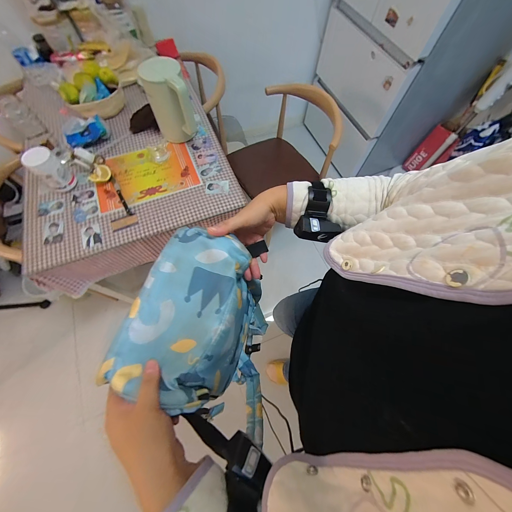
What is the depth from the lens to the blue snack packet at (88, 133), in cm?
86.9
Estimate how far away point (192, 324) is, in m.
0.270
